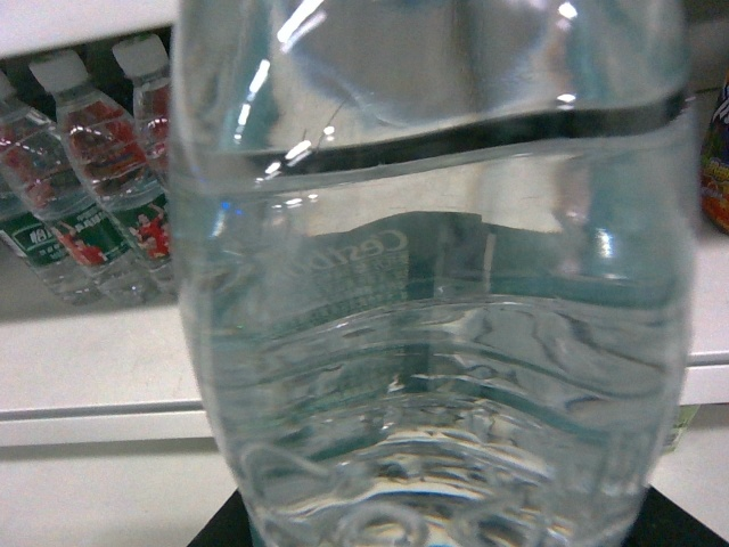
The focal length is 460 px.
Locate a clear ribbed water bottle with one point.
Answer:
(433, 286)

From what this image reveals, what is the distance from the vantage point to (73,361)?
1.384ft

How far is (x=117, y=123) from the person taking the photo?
1.132 feet

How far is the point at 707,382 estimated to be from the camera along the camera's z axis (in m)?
0.316

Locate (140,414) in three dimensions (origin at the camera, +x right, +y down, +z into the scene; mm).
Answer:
(-190, 108, 372)

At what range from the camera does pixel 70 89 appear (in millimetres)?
326

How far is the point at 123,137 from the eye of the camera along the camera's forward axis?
34.8 cm

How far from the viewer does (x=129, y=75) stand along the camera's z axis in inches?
12.48

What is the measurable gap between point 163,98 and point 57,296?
0.301 metres

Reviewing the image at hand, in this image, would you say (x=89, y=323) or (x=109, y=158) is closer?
(x=109, y=158)

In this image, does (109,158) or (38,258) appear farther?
(38,258)

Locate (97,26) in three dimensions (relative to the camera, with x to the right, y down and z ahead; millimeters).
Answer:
(-115, -107, 189)

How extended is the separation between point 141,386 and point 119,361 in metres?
0.047

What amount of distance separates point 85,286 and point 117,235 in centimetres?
9.7

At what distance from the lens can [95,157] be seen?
1.138 ft

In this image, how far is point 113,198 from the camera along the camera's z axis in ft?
1.192

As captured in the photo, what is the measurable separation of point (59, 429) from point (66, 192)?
0.657 ft
